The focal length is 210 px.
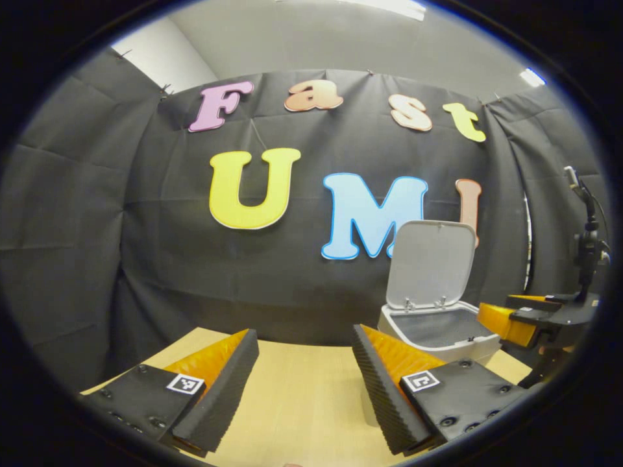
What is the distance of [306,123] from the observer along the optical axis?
0.774 m

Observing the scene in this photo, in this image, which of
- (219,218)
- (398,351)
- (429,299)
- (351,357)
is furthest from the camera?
(219,218)

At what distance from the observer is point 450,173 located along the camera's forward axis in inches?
28.96

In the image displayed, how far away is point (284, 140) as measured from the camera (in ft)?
2.531

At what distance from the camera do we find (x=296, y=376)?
0.479 meters

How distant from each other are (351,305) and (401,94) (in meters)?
1.169

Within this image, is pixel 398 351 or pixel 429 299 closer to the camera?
pixel 398 351

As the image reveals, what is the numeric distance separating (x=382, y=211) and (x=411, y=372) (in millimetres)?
707

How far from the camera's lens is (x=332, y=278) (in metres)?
0.714

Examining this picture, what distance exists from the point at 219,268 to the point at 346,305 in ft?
1.641

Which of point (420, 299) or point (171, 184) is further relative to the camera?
point (171, 184)

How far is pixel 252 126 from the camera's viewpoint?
77.6 cm

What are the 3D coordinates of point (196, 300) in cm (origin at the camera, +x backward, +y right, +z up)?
(-72.4, -47.6, -31.5)

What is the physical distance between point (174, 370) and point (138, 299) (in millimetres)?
1054

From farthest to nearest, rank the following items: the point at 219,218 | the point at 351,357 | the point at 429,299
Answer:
the point at 219,218 → the point at 351,357 → the point at 429,299

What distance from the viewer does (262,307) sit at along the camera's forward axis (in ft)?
2.353

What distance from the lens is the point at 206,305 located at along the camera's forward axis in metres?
0.724

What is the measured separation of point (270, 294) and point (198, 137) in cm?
85.3

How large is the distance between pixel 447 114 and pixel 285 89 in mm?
867

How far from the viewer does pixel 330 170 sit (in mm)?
757

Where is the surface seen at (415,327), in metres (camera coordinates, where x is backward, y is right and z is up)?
(-0.411, 0.254, -0.257)

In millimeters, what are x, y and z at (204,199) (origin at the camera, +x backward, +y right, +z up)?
(-734, -424, 156)

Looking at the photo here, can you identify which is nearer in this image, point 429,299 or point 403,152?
point 429,299
